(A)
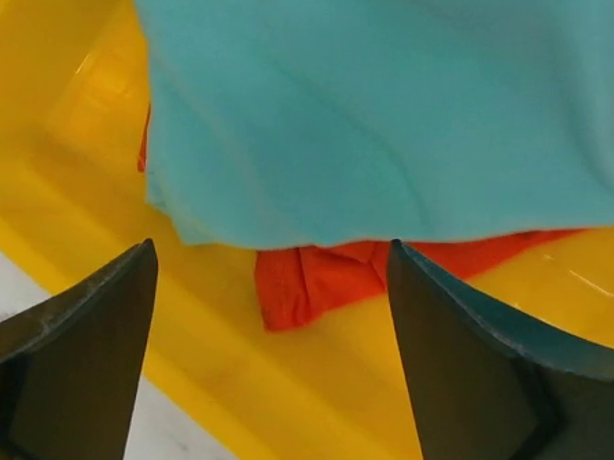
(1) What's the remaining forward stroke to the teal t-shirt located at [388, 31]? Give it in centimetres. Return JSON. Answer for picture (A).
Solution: {"estimate_cm": 9.2}
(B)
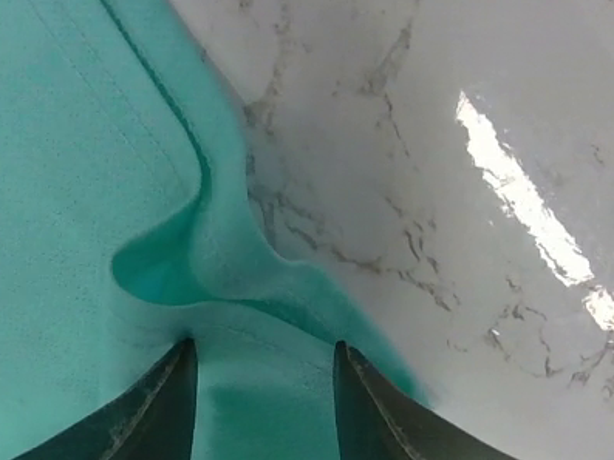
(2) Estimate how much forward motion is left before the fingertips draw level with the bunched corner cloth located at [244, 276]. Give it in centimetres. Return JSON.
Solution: {"estimate_cm": 1.5}
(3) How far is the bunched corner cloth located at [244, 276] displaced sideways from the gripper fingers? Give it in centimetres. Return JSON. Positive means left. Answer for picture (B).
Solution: {"left_cm": 0.4}
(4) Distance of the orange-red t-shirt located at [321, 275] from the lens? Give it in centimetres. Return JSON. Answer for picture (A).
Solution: {"estimate_cm": 22.8}
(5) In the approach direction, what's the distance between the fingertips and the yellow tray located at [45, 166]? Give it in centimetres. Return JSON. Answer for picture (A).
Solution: {"estimate_cm": 10.2}
